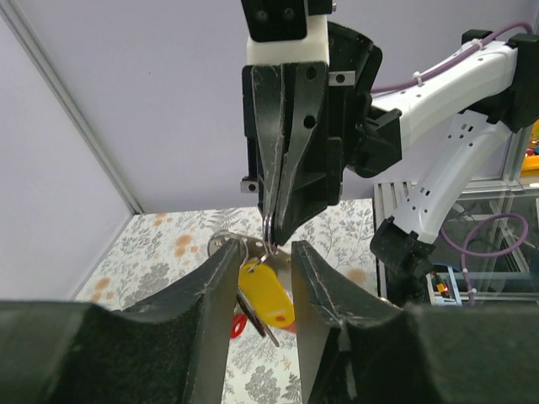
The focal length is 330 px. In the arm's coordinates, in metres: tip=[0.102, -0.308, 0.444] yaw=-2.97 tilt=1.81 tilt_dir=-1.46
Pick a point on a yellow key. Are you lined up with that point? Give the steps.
Yellow key: pixel (258, 282)
Going straight down, the gripper lands at: (281, 304)
Gap right in the picture ≈ -0.010 m
Gap up in the picture ≈ 0.007 m
Picture right, in the arm's axes = (cos(yaw), sin(yaw)) = (cos(-2.97), sin(-2.97)) = (-0.985, -0.171)
Picture up, in the arm's axes = (-sin(yaw), cos(yaw)) = (0.171, -0.985)
Move = gap right × picture right + gap up × picture up = -0.010 × (-0.985, -0.171) + 0.007 × (0.171, -0.985) = (0.011, -0.005) m
Target = tip + move = (0.102, -0.308) + (0.011, -0.005) = (0.113, -0.313) m
Length of the move = √(0.011² + (-0.005)²) = 0.012 m
Lined up (within 0.02 m)? 0.012 < 0.02, so yes
